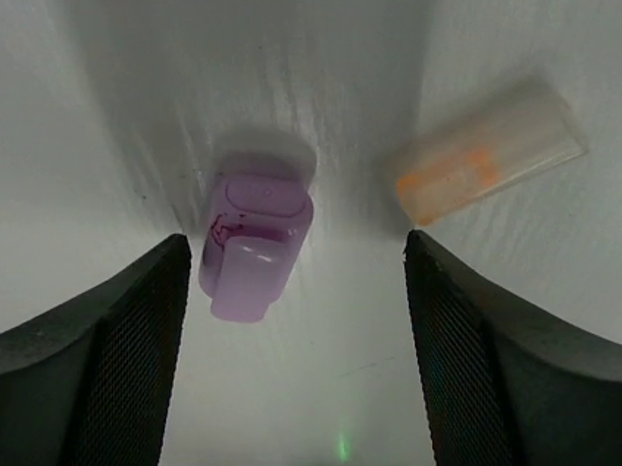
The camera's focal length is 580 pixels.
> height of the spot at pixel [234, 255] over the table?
Approx. 1.8 centimeters
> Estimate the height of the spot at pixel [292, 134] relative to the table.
Approx. 0.0 centimeters
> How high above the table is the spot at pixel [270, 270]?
Approx. 1.9 centimeters
